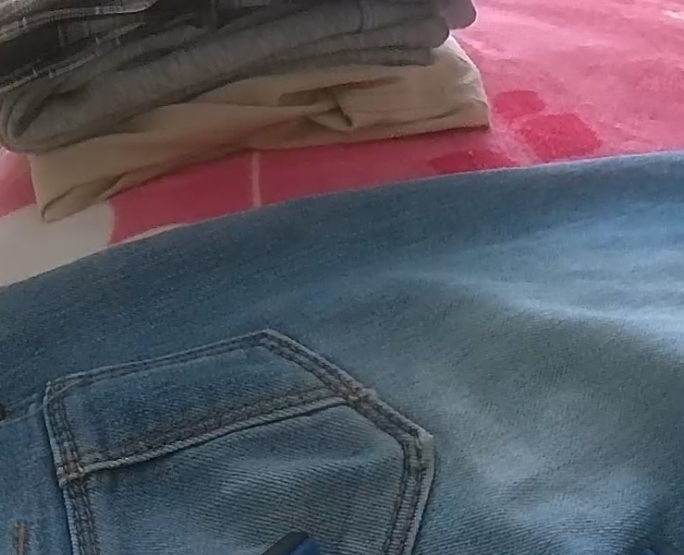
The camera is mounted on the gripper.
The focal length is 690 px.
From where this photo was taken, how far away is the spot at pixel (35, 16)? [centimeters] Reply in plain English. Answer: The spot at pixel (35, 16) has a depth from the camera of 24.7cm.
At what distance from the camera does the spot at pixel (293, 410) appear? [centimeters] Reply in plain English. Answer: From the lens, the spot at pixel (293, 410) is about 17.7cm away.
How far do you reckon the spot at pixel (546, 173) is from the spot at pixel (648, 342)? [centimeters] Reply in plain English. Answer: Measured point to point, the spot at pixel (546, 173) and the spot at pixel (648, 342) are 11.0cm apart.
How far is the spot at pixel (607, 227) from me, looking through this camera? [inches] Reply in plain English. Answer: The camera is separated from the spot at pixel (607, 227) by 9.8in.
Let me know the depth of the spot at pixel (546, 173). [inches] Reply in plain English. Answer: From where the picture was taken, the spot at pixel (546, 173) is about 10.7in away.
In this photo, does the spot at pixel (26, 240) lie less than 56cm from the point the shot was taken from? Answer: Yes
